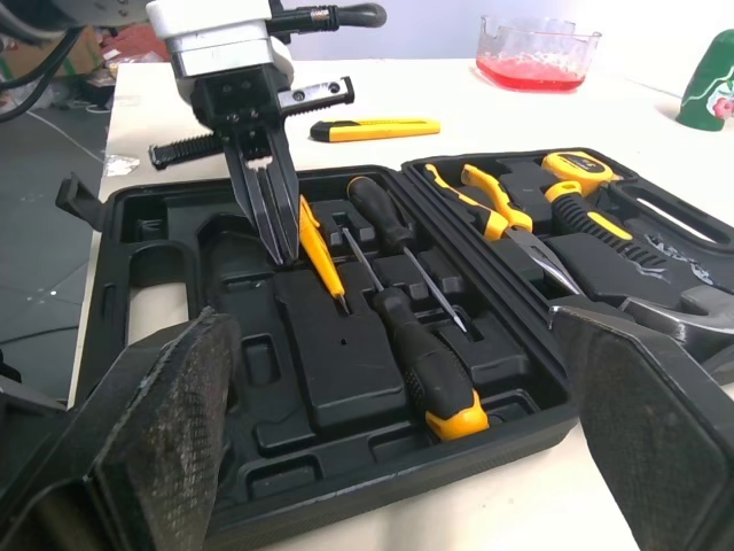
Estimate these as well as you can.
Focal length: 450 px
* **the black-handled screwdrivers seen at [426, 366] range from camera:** 7.7 inches
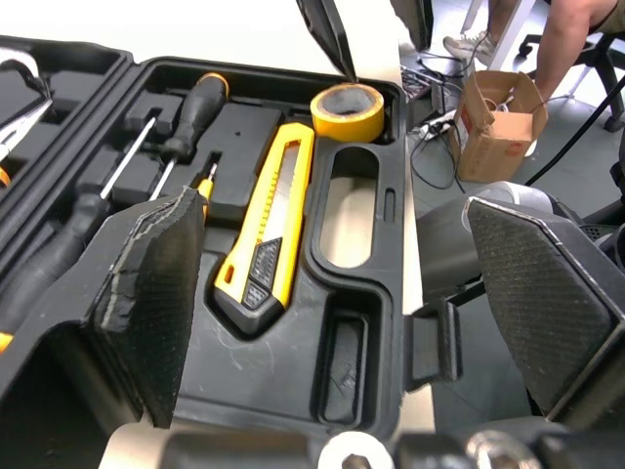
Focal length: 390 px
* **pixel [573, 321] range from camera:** 2.4 inches
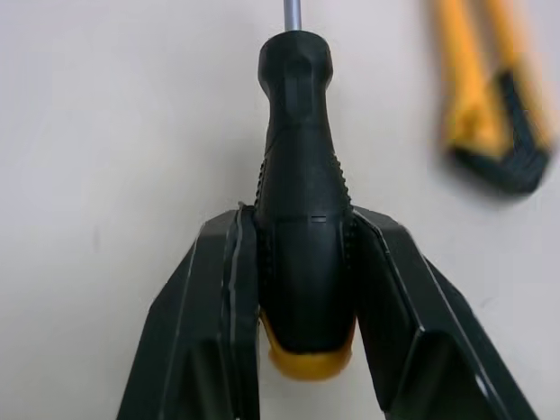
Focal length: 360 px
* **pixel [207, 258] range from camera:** 2.6 inches
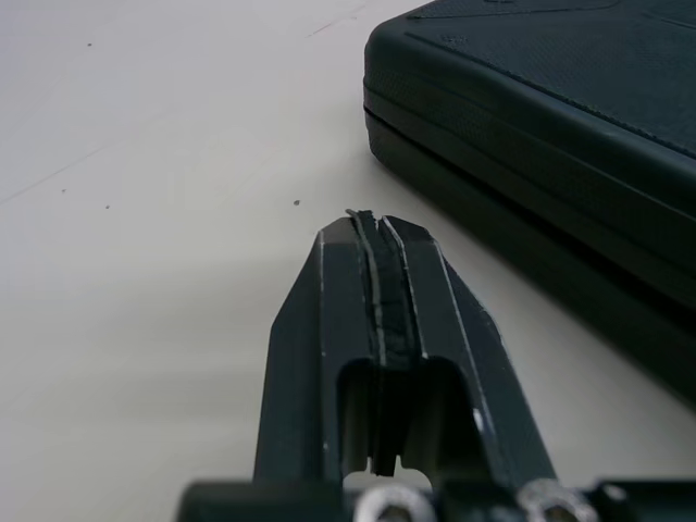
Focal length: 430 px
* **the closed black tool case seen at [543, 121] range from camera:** 3.8 inches
